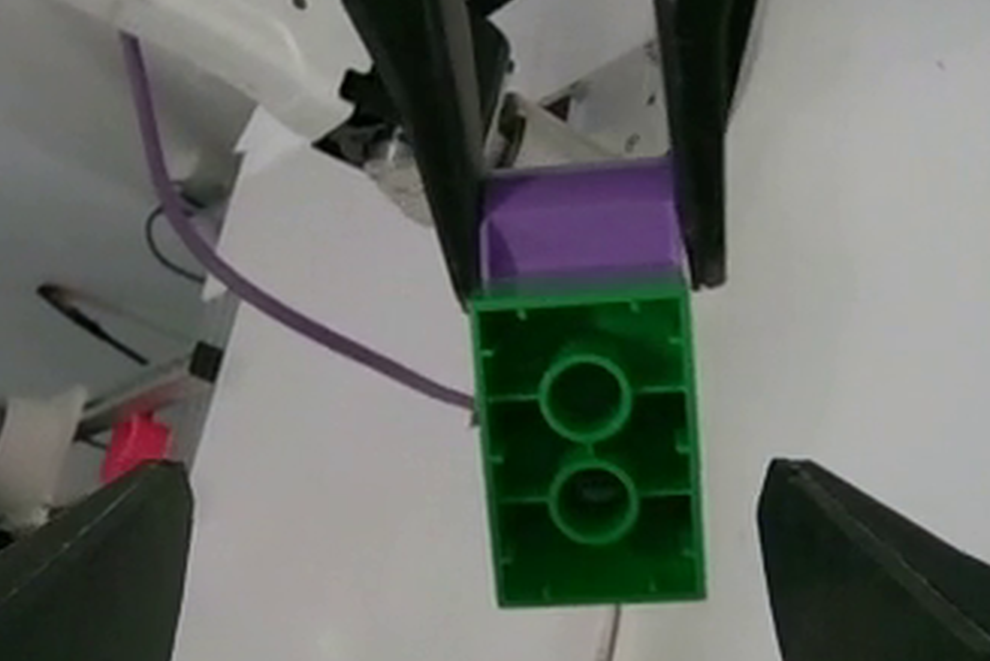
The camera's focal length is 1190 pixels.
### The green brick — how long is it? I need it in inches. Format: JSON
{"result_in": 1.8}

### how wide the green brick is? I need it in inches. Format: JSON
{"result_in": 1.2}

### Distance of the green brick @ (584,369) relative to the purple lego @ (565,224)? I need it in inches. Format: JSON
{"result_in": 1.1}

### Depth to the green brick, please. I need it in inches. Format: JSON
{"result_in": 6.9}

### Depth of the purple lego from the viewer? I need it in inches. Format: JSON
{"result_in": 7.5}

